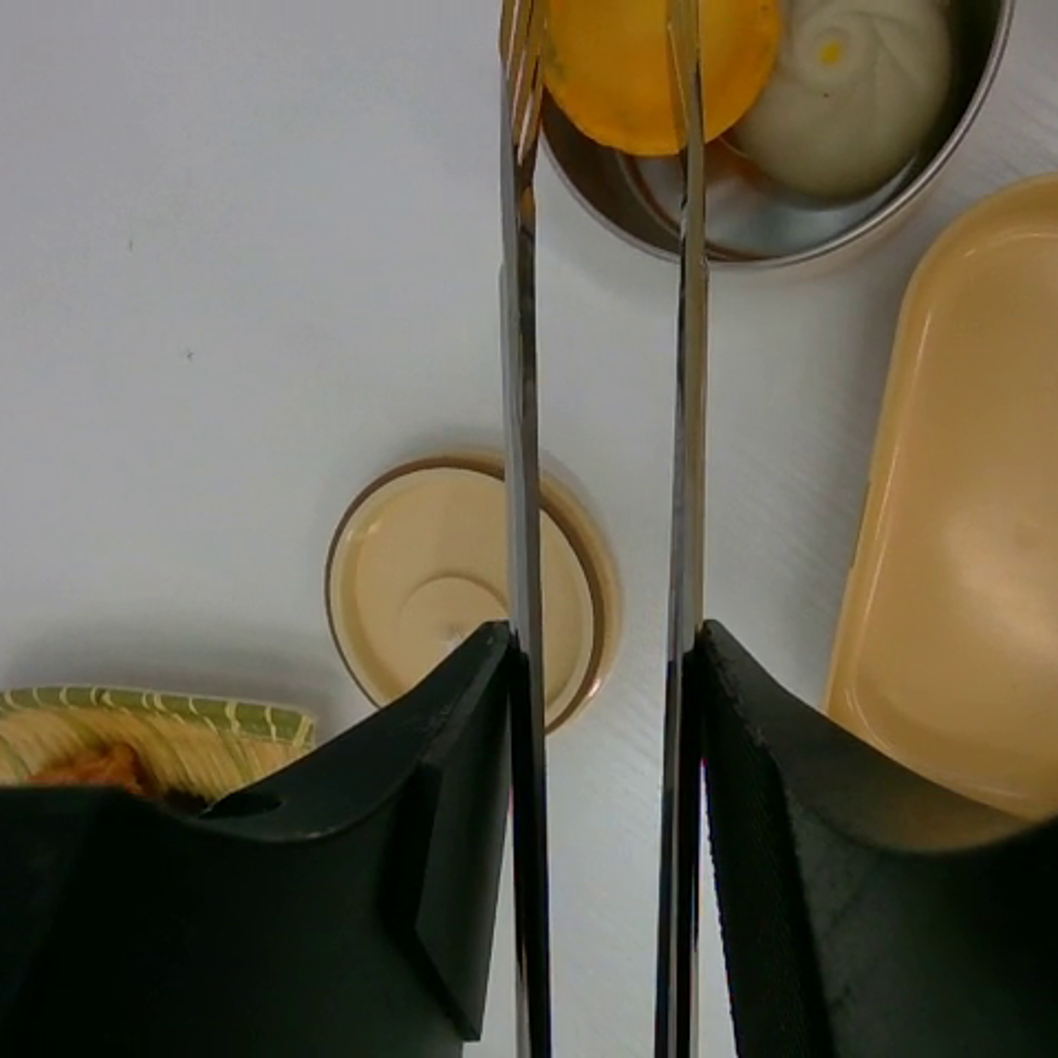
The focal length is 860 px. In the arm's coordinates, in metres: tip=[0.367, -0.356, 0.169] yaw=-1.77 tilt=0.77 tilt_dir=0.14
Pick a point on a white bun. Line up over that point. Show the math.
White bun: pixel (860, 89)
Where the gripper would land: (741, 523)
Offset right in the image: about 0.036 m
Offset up in the image: about 0.121 m
Image right, in the arm's axes = (cos(yaw), sin(yaw)) = (cos(-1.77), sin(-1.77)) = (-0.198, -0.980)
Image up, in the arm's axes = (-sin(yaw), cos(yaw)) = (0.980, -0.198)
Move = offset right * image right + offset up * image up = 0.036 * (-0.198, -0.980) + 0.121 * (0.980, -0.198) = (0.111, -0.059) m
Goal = tip + move = (0.367, -0.356) + (0.111, -0.059) = (0.478, -0.415) m
Distance to move = sqrt(0.111^2 + (-0.059)^2) = 0.126 m
Already lined up (within 0.02 m)? 0.126 >= 0.02, so no
